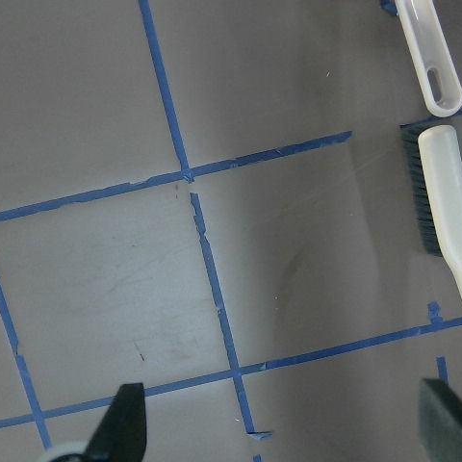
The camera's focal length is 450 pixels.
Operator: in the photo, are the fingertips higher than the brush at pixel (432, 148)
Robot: no
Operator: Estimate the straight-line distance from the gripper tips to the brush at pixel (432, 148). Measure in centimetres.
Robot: 35.8 cm
